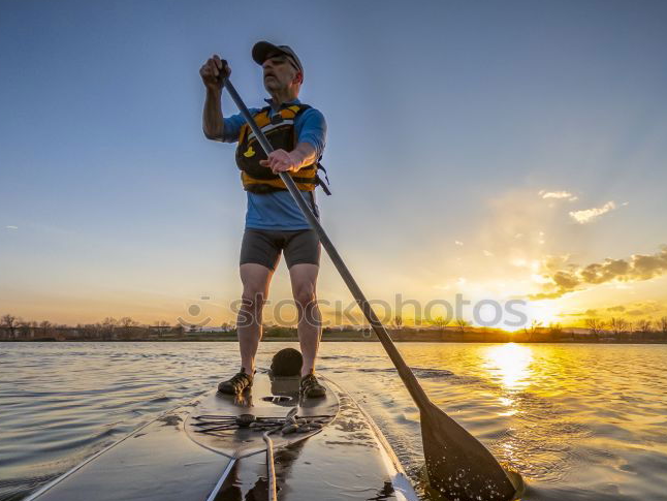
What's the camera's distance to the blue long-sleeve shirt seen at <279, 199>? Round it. 2.35 meters.
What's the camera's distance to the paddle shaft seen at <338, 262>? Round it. 1.97 meters.
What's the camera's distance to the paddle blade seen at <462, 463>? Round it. 1.52 meters.
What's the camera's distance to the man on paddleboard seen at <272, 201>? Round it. 2.36 meters.
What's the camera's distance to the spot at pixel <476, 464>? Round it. 1.52 meters.
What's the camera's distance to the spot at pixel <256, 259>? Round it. 2.36 meters.
